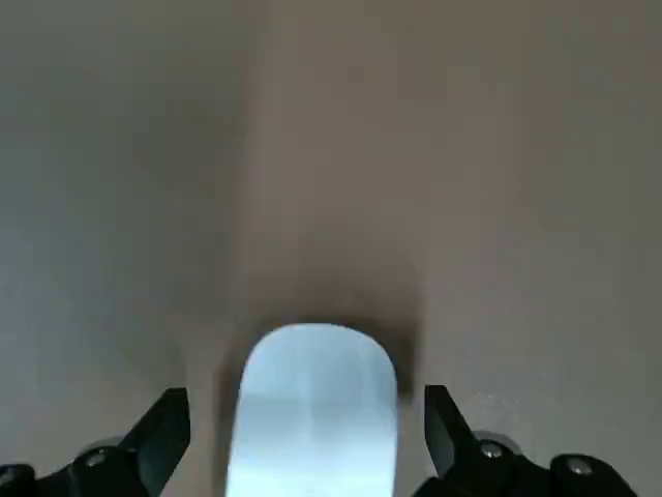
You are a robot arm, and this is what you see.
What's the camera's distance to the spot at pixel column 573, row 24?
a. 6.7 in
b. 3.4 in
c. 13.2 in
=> a
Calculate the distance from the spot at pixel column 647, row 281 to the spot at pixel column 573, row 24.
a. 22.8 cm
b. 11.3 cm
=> b
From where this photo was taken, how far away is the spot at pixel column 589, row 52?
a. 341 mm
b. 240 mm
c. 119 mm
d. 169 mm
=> d
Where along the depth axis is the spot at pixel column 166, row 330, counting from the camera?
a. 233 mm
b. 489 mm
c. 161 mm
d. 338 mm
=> c
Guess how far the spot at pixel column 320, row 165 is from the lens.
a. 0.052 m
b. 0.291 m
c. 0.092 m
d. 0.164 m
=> d
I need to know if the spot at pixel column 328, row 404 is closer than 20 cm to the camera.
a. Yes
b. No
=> a
